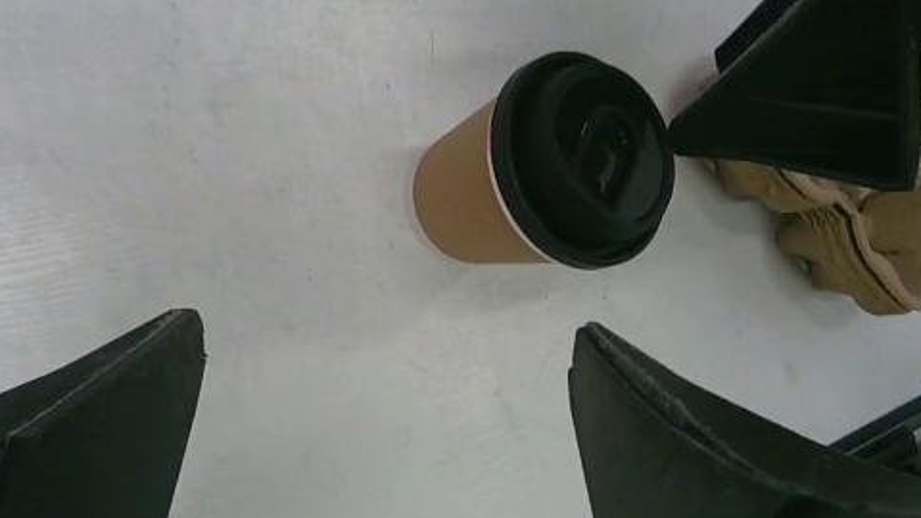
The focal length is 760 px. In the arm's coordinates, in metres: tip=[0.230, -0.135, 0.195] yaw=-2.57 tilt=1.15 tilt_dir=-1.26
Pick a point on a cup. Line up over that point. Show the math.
Cup: pixel (555, 175)
Where the gripper would land: (172, 362)
Error right in the image ≈ 0.108 m
Error up in the image ≈ 0.068 m
Image right, in the arm's axes = (cos(yaw), sin(yaw)) = (cos(-2.57), sin(-2.57)) = (-0.841, -0.541)
Image up, in the arm's axes = (-sin(yaw), cos(yaw)) = (0.541, -0.841)
Move = error right * image right + error up * image up = 0.108 * (-0.841, -0.541) + 0.068 * (0.541, -0.841) = (-0.054, -0.116) m
Target = tip + move = (0.230, -0.135) + (-0.054, -0.116) = (0.176, -0.251) m
Distance to move = sqrt((-0.054)^2 + (-0.116)^2) = 0.128 m
Lined up to begin with (within 0.02 m)? 0.128 >= 0.02, so no
